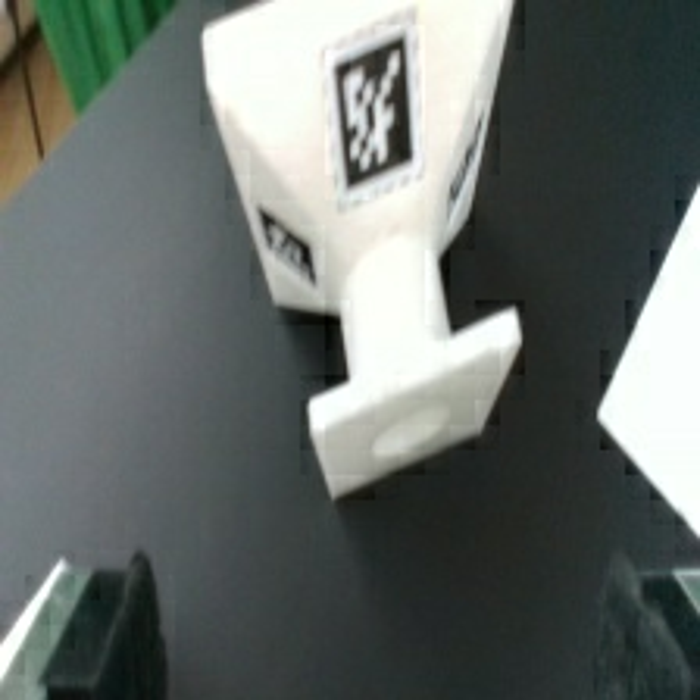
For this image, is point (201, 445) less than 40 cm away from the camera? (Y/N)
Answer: Y
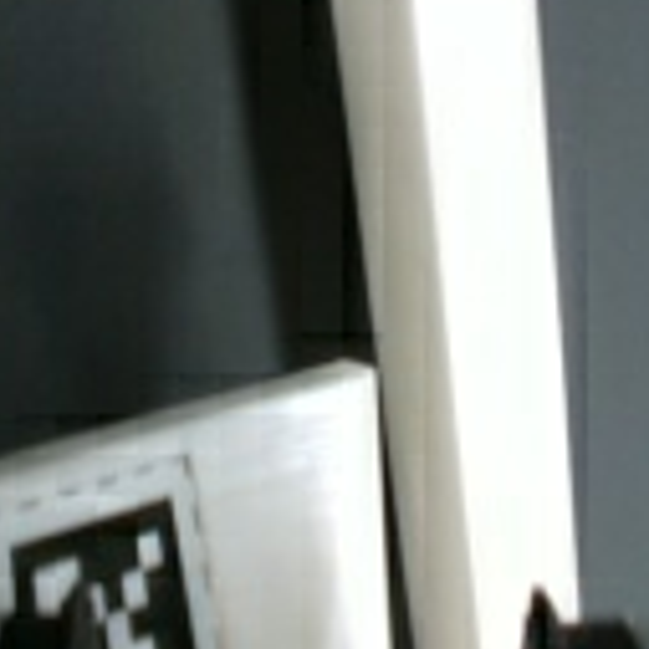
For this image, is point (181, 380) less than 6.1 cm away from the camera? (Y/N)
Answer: N
